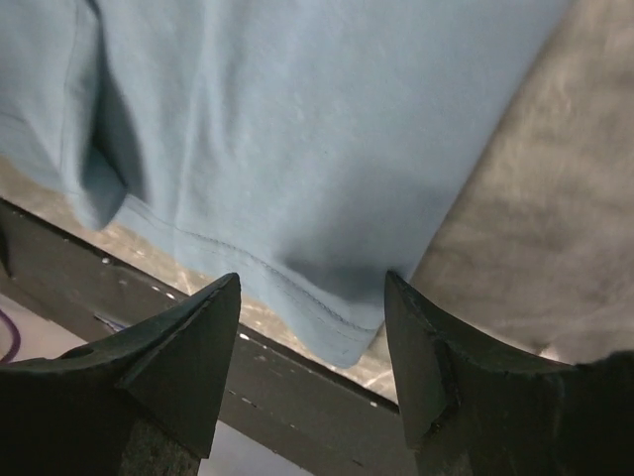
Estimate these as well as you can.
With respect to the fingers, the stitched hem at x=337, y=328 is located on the right.
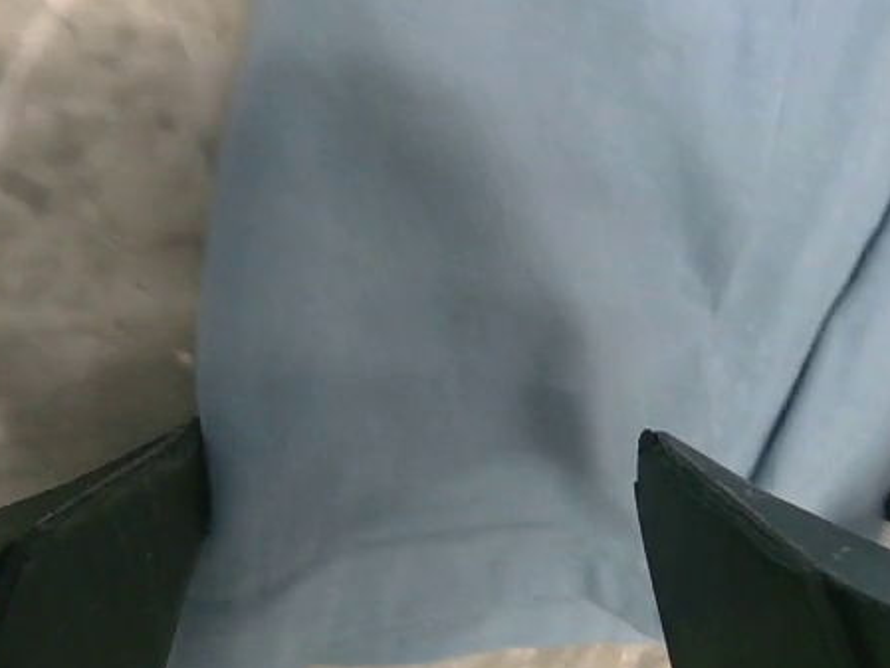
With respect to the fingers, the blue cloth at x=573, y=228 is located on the right.
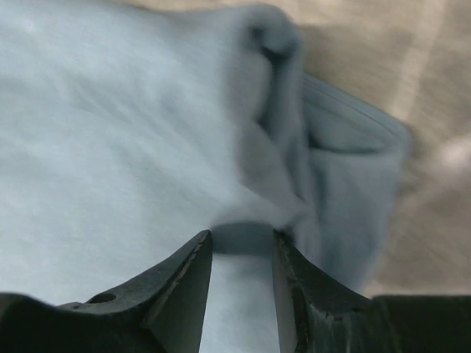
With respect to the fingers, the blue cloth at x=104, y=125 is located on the left.
